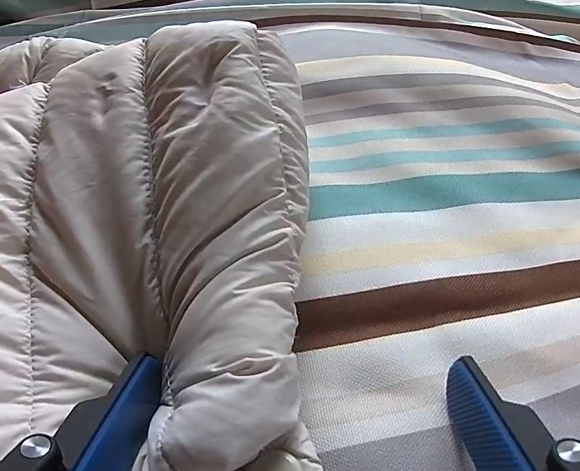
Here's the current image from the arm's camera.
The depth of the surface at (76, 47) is 18 centimetres.
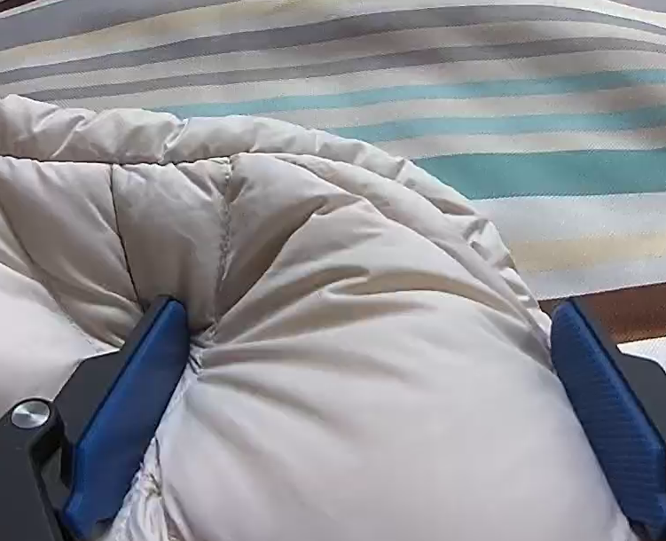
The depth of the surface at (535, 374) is 10 centimetres.
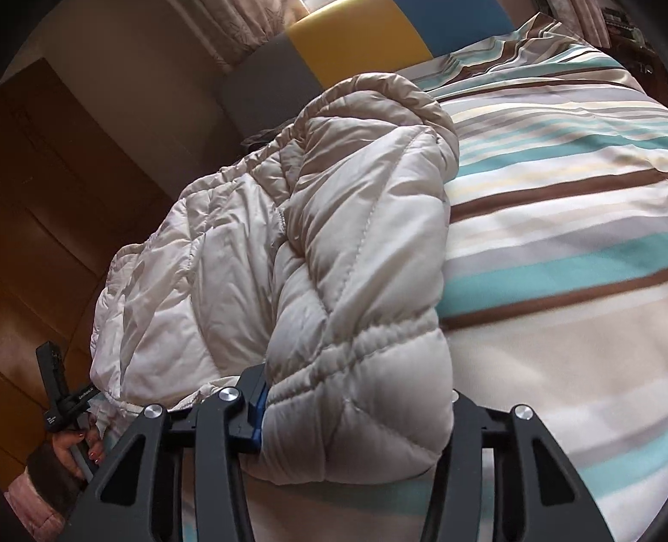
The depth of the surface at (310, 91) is 79 centimetres.
